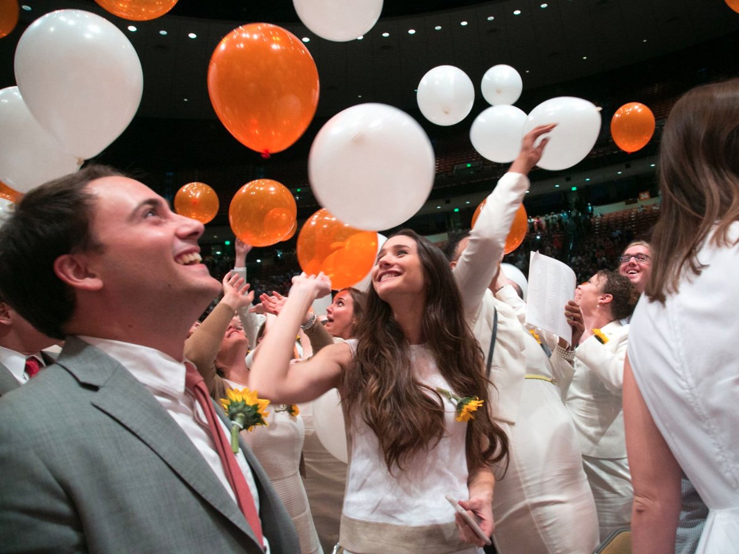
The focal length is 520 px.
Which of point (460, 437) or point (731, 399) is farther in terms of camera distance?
point (460, 437)

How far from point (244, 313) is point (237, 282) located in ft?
2.88

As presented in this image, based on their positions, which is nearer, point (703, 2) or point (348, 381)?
point (348, 381)

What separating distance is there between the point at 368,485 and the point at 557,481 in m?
0.70

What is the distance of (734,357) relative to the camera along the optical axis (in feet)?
2.47

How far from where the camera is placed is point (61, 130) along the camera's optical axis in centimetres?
193

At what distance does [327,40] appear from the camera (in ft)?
32.5

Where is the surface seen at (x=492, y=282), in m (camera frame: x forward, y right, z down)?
(2.76, 0.65, 0.03)

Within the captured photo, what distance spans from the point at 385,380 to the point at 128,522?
33.0 inches

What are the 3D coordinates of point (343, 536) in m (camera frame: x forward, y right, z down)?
(1.33, -0.07, 0.66)

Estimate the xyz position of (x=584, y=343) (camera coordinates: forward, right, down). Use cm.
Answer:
(211, 87, 27)

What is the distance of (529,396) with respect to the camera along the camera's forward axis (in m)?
1.86

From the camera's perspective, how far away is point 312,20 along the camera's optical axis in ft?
8.54

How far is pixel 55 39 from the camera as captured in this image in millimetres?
1917

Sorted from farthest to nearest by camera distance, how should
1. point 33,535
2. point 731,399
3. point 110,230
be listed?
1. point 110,230
2. point 731,399
3. point 33,535

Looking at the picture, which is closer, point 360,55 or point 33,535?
point 33,535

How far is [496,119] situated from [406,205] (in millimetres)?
2248

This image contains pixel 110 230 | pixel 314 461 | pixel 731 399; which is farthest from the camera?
pixel 314 461

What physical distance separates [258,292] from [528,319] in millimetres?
10213

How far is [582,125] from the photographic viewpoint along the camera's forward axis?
2.66 meters

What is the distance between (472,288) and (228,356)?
1.22m

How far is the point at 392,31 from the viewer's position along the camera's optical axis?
31.9 ft

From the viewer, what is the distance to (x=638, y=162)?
14.2 meters
